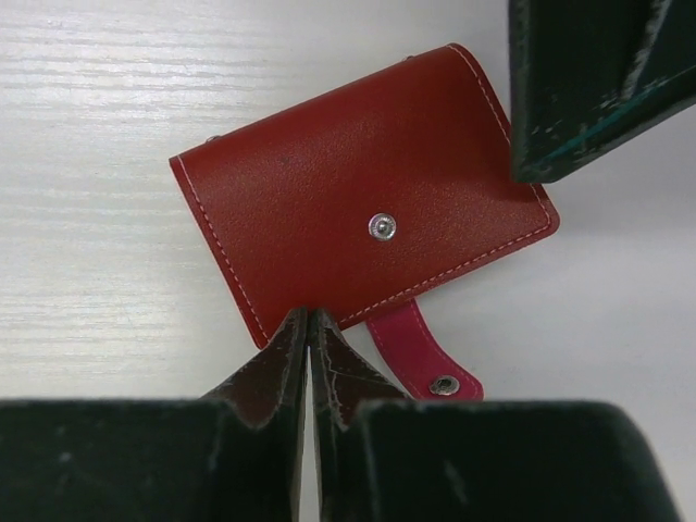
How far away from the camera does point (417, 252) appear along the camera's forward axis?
0.496 feet

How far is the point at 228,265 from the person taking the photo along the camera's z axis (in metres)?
0.15

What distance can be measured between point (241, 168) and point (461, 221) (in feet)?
0.23

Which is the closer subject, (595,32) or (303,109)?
(595,32)

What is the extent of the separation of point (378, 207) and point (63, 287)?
4.33 inches

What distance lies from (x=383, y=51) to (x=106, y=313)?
0.14 m

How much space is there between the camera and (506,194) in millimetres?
153

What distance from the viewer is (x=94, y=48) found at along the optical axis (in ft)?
0.49

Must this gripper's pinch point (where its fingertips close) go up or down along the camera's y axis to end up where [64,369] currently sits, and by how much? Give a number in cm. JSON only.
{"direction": "down", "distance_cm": 2.0}

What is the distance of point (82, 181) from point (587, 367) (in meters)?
0.21

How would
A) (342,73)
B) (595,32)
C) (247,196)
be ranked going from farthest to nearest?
(342,73) → (247,196) → (595,32)

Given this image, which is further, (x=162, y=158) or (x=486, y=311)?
(x=486, y=311)

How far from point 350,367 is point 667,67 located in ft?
0.29

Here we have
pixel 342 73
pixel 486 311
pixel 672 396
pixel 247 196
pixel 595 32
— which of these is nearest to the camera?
pixel 595 32

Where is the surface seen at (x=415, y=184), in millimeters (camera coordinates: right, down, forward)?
(21, -24, 151)

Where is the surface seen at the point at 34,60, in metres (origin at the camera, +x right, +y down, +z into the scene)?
(-0.103, -0.066, 0.146)

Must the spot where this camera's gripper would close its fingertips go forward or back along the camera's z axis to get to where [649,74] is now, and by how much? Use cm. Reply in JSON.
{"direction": "back", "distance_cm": 4.7}

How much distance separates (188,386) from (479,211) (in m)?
0.12

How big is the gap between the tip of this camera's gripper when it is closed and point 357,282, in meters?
0.02

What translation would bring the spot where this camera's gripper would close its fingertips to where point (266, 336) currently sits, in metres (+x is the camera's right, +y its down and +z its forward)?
(-0.013, 0.007, -0.001)

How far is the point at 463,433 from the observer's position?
3.3 centimetres

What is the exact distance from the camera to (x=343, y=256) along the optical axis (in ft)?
0.49

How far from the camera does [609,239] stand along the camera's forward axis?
20.4 cm

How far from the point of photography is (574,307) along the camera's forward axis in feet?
0.66

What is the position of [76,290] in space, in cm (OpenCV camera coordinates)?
(-9.3, 1.0, 15.4)

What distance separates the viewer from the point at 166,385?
16.4 cm
